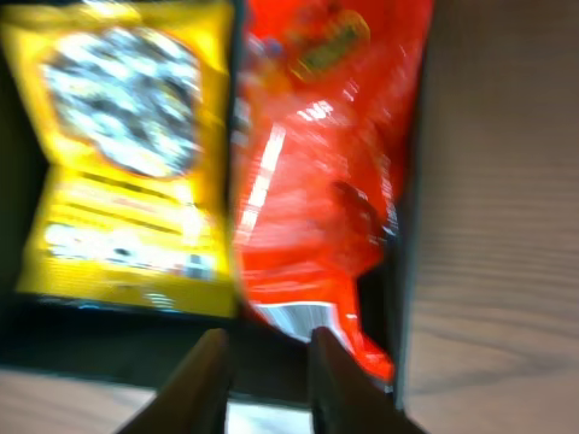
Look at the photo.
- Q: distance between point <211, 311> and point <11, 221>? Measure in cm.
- 11.4 centimeters
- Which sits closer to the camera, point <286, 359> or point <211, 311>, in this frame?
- Point <286, 359>
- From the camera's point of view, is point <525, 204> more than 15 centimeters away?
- Yes
